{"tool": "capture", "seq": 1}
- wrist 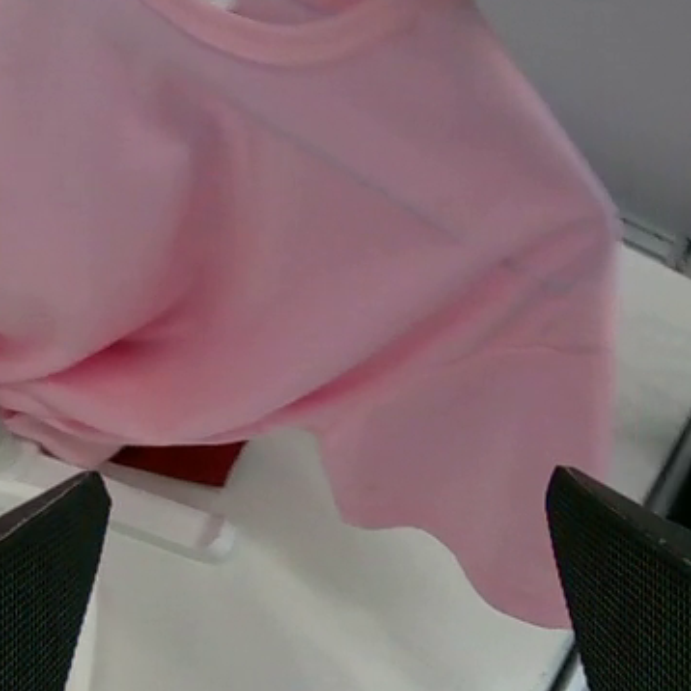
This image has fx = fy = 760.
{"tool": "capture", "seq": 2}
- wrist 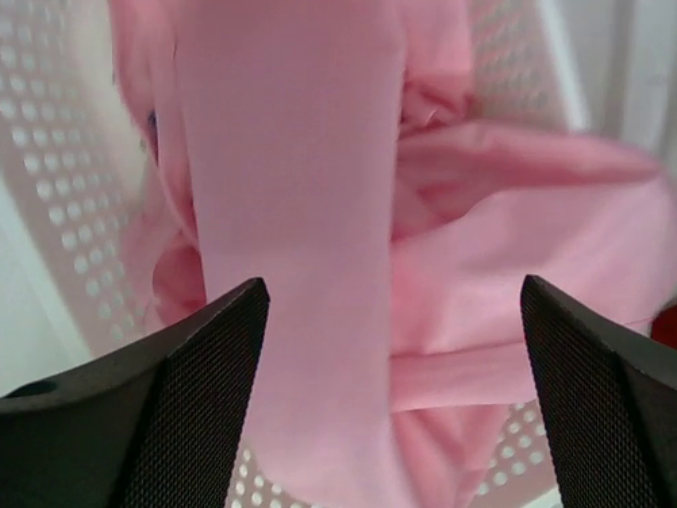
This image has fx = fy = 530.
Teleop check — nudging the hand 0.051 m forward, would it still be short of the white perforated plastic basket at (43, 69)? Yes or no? yes
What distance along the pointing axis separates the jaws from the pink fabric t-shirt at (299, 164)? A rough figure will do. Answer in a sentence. The fingertips would come level with the pink fabric t-shirt at (299, 164) after a forward move of 0.09 m.
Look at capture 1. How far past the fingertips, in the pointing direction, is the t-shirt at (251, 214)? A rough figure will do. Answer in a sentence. The axial distance from the jaws to the t-shirt at (251, 214) is 0.21 m.
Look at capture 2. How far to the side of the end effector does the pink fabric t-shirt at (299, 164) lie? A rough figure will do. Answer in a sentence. Measured left/right from the fingertips, the pink fabric t-shirt at (299, 164) sits 0.04 m to the left.
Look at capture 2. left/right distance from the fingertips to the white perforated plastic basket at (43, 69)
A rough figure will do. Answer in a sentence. For the fingers to line up with the white perforated plastic basket at (43, 69), the hand should shift 0.16 m to the left.
